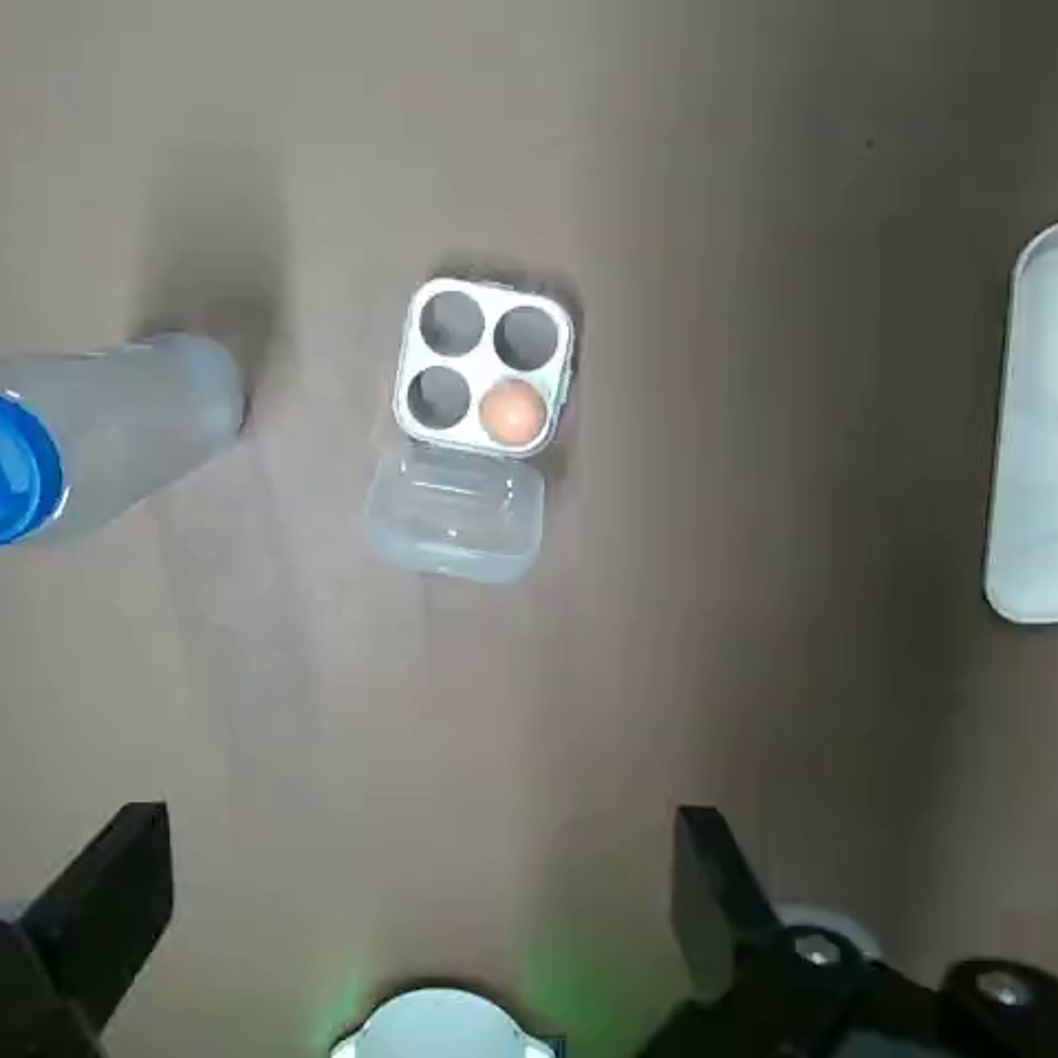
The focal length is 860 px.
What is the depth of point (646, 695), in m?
0.63
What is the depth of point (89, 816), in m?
0.68
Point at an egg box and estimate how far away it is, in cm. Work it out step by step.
Location: (472, 336)
Endpoints: (400, 354), (570, 381)
Size in the image = √((570 − 400)² + (381 − 354)²) = 172 px
True size ≈ 10.9 cm
Depth = focal length × true size ÷ size in the image = 860 × 10.9 ÷ 172 = 54.5 cm
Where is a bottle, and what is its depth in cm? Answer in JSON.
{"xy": [40, 446], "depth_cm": 35.4}
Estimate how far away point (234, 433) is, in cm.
57.4
